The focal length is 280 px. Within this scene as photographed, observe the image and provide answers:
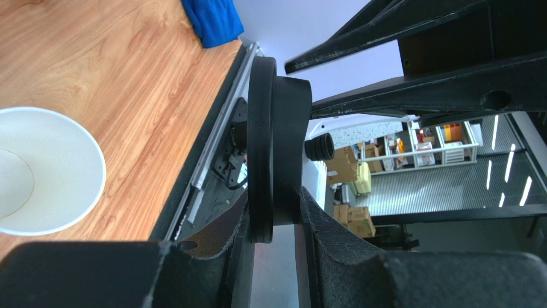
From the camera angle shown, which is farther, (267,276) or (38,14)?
(267,276)

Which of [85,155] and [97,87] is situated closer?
[85,155]

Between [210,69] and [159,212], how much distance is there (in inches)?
11.64

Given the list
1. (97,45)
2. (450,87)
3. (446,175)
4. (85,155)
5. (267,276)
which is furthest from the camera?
(446,175)

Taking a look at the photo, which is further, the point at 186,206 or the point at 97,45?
the point at 186,206

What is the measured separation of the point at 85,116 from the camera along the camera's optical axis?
310mm

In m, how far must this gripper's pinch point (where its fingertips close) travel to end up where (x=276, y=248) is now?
0.53

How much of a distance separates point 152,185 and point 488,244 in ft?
14.98

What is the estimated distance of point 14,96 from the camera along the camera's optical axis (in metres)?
0.26

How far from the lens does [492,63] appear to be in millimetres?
108

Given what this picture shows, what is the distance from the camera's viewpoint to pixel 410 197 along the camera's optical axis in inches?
162.24

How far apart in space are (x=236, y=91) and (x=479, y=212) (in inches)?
170.12

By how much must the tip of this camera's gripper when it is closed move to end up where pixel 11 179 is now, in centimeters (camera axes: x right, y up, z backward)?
(-23.3, -0.1, -9.2)

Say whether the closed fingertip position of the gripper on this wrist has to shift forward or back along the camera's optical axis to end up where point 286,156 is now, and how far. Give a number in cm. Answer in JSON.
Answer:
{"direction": "back", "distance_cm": 4.1}

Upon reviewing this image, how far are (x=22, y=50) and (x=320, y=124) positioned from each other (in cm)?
37.5

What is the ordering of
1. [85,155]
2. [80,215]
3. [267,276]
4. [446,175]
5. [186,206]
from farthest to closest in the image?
[446,175], [267,276], [186,206], [85,155], [80,215]

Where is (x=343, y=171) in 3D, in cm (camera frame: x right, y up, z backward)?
(81.3, -18.0, -342.4)

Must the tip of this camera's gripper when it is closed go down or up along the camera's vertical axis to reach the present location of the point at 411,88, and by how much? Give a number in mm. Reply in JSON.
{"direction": "up", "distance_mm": 48}

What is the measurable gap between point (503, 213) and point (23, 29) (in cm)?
475.4

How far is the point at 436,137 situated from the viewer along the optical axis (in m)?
4.14

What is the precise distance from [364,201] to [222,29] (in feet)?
13.75

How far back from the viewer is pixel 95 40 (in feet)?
1.10

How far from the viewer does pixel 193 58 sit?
496mm

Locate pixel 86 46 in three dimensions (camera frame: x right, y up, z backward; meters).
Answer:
(-0.225, 0.130, -0.324)

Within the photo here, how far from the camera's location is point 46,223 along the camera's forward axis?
0.20m

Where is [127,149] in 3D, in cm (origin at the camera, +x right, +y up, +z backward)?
(-19.0, 1.0, -35.2)

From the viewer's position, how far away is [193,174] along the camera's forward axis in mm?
458
